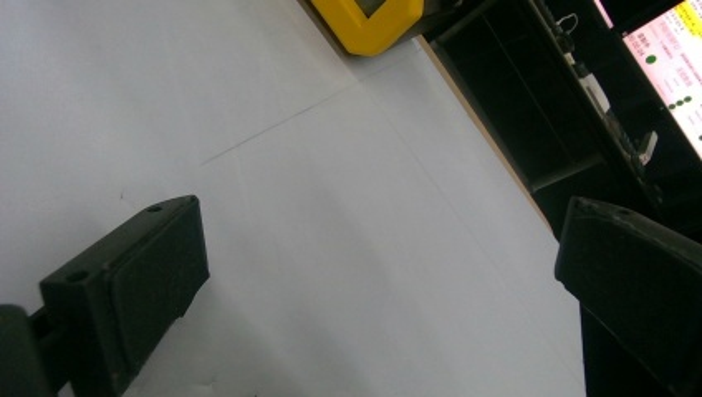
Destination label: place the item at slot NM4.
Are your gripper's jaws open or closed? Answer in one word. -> Open
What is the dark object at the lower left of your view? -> It is one of the black jaws of the gripper.
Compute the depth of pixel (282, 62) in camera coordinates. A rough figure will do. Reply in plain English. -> The photo places pixel (282, 62) at a depth of 18 centimetres.
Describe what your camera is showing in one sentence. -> Two black gripper jaws are held over a pale, mostly bare surface, with part of a yellow object at the top edge and dark shelving and a bright pink and white panel at the upper right.
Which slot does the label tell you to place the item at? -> The label says to place it at slot NM4.
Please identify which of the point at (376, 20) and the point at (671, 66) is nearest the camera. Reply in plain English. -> Weighing the point at (376, 20) against the point at (671, 66) for camera distance, the nearer is the point at (376, 20).
